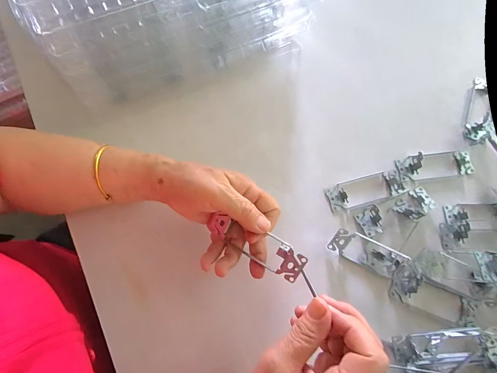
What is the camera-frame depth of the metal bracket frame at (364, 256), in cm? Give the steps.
Edge pixels: (338, 229), (409, 263)
Actual size parallel to the image plane ~ 9.8 cm
Apparent size = sqrt((409 - 338)**2 + (263 - 229)**2) = 79 px
Focal length ~ 280 px
Depth = focal length * actual size / apparent size = 280 * 9.8 / 79 = 34.7 cm
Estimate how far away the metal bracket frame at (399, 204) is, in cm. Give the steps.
Edge pixels: (357, 225), (431, 198)
Actual size parallel to the image plane ~ 10.3 cm
Apparent size = sqrt((431 - 357)**2 + (225 - 198)**2) = 79 px
Depth = focal length * actual size / apparent size = 280 * 10.3 / 79 = 36.5 cm
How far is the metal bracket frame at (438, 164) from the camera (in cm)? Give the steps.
Edge pixels: (394, 168), (471, 160)
Actual size parallel to the image plane ~ 10.5 cm
Apparent size = sqrt((471 - 394)**2 + (168 - 160)**2) = 77 px
Depth = focal length * actual size / apparent size = 280 * 10.5 / 77 = 38.2 cm
